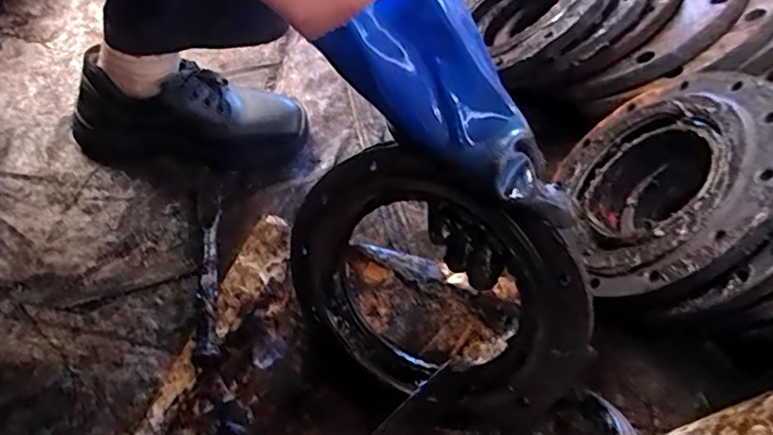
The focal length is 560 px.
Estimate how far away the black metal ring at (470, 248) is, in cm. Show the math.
Edges: (295, 215), (583, 372)
Real size ≈ 26.2 cm
Size in pixels = √((583 − 295)² + (372 − 215)²) = 328 px
Depth = focal length × real size ÷ size in pixels = 560 × 26.2 ÷ 328 = 44.7 cm
